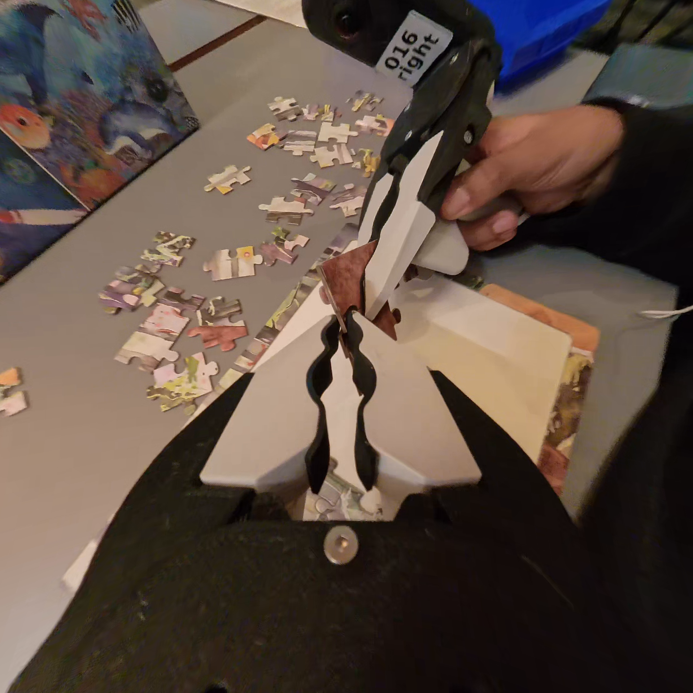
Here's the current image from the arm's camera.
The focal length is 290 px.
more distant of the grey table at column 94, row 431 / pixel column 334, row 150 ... Pixel column 334, row 150.
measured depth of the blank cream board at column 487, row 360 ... 206mm.
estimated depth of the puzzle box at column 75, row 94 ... 232mm.
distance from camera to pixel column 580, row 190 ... 194mm.
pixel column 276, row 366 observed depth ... 99mm.
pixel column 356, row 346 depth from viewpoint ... 119mm.
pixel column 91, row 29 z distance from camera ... 229mm.
